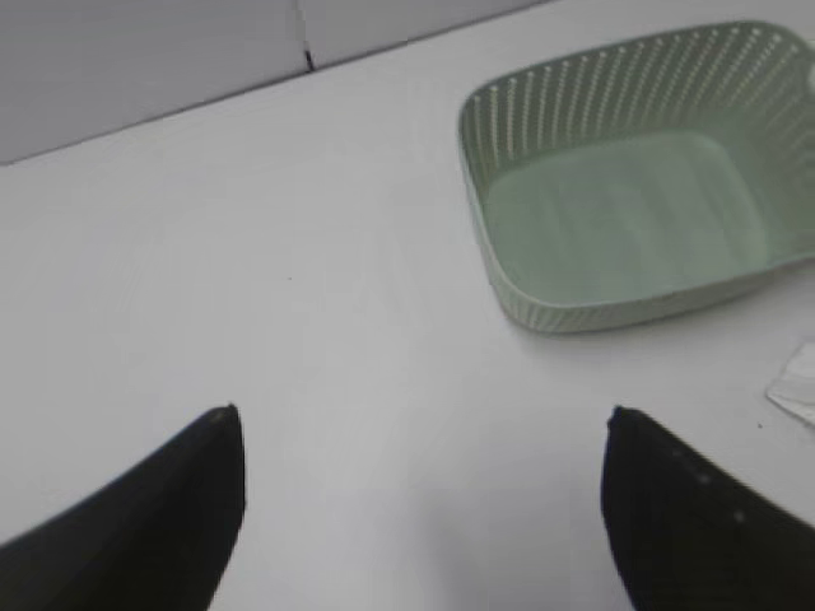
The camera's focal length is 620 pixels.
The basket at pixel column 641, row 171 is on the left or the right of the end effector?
Right.
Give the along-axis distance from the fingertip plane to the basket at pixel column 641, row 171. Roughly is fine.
339 mm.
